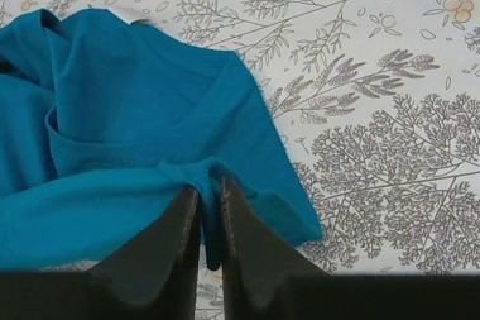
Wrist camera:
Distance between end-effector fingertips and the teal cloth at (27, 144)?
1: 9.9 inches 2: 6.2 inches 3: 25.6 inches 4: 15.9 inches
1
